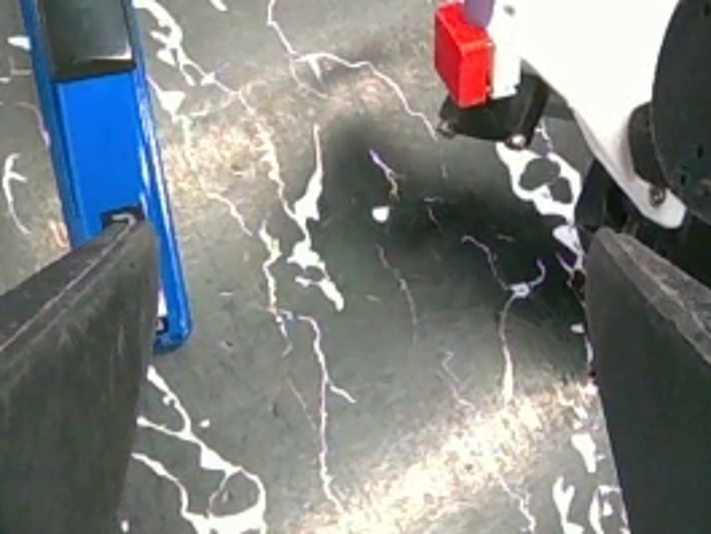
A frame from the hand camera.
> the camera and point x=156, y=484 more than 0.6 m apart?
no
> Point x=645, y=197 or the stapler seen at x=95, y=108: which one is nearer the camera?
It looks like point x=645, y=197 is nearer.
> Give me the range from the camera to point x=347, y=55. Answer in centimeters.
Roughly 37.4 cm from the viewpoint.
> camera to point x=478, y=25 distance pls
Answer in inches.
Roughly 9.1 in.
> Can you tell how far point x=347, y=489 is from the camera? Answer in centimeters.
36.3 cm, roughly.
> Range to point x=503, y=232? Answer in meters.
I'd estimate 0.382 m.
